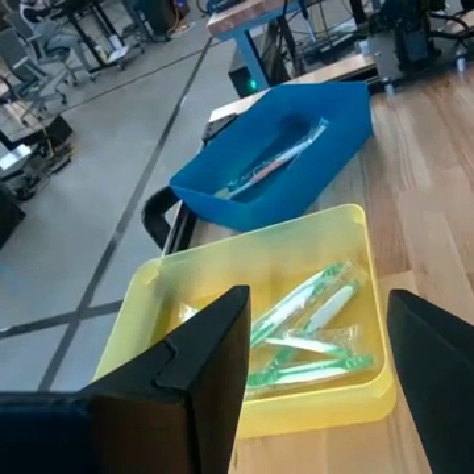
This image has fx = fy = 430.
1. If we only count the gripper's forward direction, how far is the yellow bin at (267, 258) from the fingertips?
32 centimetres.
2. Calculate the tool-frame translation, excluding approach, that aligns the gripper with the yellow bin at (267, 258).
3 centimetres left, 12 centimetres down.
